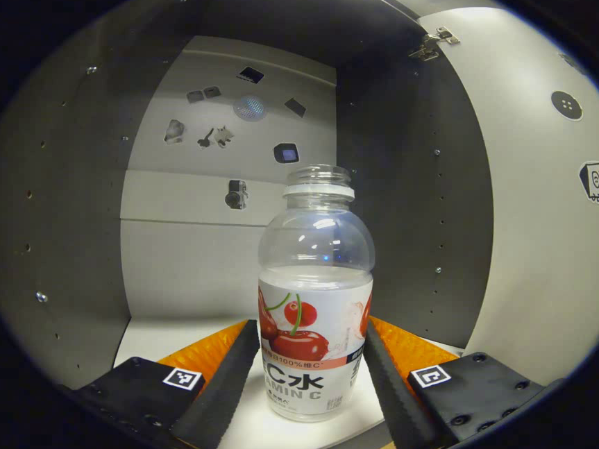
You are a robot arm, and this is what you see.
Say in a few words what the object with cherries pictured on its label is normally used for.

holding a drink

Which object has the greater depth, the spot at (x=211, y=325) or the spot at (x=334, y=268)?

spot at (x=211, y=325)

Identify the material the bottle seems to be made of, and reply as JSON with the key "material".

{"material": "clear plastic"}

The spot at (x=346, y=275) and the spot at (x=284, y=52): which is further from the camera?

spot at (x=284, y=52)

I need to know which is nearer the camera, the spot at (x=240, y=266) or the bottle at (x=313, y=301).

bottle at (x=313, y=301)

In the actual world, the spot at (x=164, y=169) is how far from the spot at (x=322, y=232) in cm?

28.7

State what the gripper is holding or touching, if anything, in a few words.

a clear drink bottle

